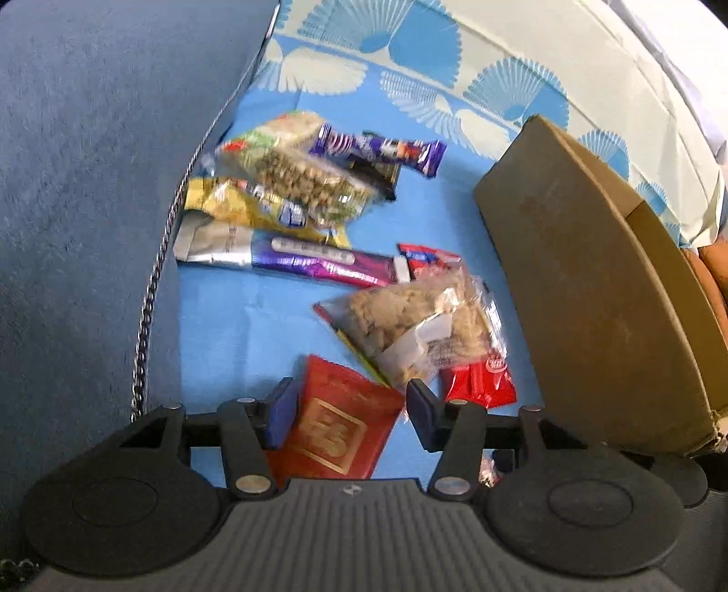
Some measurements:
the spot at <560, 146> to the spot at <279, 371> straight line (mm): 300
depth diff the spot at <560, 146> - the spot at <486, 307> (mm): 44
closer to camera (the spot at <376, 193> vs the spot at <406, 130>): spot at <376, 193>
